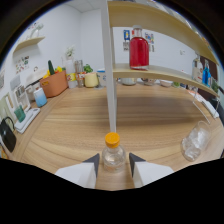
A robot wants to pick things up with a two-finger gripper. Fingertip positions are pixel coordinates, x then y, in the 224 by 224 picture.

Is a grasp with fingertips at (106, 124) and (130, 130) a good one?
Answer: No

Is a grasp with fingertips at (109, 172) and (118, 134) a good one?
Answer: Yes

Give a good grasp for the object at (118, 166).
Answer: [[97, 147], [128, 157]]

